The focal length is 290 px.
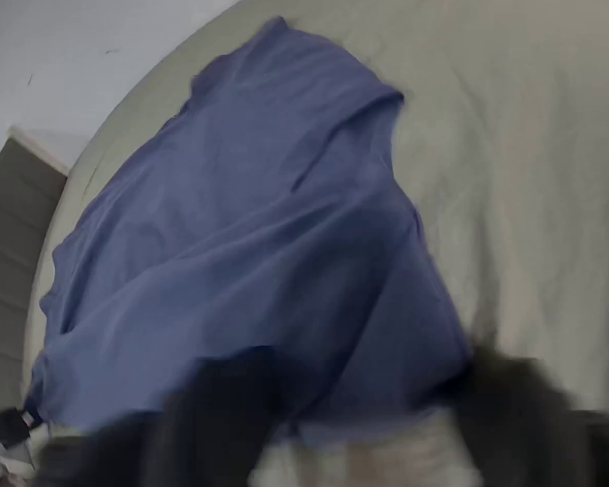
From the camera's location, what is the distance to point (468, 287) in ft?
0.372

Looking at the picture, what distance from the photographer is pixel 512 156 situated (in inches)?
4.83

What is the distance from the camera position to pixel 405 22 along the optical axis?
0.222 metres

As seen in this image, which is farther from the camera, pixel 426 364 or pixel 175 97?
pixel 175 97

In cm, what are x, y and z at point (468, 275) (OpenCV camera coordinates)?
(7.2, 1.5, 11.6)

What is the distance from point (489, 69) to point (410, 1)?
0.570ft

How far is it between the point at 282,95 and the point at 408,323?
0.759 feet

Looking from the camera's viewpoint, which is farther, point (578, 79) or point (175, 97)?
point (175, 97)

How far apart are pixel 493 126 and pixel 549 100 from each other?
45 mm

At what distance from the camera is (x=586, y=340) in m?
0.075

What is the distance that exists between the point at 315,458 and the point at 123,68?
1168 mm

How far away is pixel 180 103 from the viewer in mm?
432

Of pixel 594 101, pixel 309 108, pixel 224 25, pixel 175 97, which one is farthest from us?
pixel 224 25

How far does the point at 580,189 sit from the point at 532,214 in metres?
0.031

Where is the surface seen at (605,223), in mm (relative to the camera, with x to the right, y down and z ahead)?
(135, -7, 84)

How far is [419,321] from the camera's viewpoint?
0.125m

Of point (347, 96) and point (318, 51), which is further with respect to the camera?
point (318, 51)

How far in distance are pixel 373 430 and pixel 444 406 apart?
3.4cm

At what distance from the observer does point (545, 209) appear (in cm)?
10.4

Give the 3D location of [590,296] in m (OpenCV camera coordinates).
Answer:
(0.116, 0.025, 0.080)

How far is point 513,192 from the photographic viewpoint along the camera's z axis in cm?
11.6

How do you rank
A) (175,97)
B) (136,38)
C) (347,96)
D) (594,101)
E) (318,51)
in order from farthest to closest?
(136,38), (175,97), (318,51), (347,96), (594,101)

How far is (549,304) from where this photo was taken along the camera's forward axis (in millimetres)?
90
